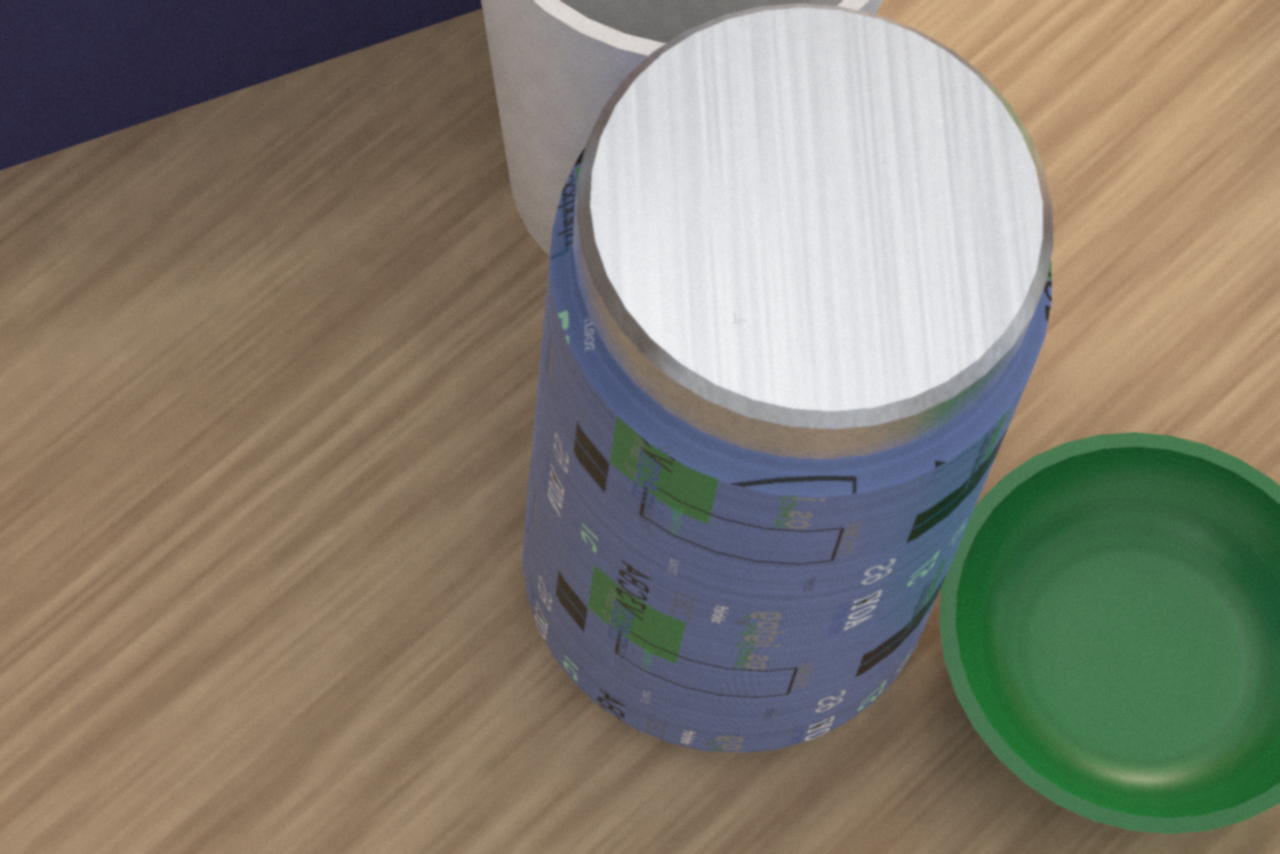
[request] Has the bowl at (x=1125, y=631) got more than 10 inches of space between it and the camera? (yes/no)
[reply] yes
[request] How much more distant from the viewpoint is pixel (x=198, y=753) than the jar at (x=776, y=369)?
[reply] Pixel (x=198, y=753) is farther by 4.9 inches.
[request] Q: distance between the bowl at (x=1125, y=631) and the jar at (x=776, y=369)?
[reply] I get 6.5 inches.
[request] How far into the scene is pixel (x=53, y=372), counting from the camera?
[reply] 24.6 inches.
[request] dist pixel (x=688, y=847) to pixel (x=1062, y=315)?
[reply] Best guess: 5.3 inches.
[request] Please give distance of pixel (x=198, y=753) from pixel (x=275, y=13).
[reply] Straight line: 5.8 inches.
